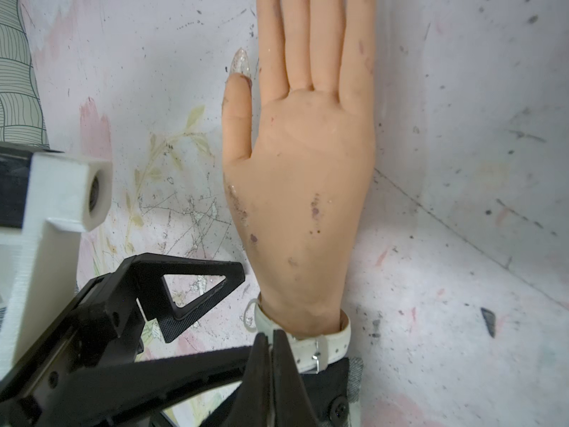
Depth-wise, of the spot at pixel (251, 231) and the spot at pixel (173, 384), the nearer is the spot at pixel (173, 384).
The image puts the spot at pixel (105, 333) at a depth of 12.0 cm.
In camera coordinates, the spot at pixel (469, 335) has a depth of 12.1 cm.
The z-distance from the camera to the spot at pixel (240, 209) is 12.6 cm.
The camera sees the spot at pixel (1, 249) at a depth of 9.4 cm.
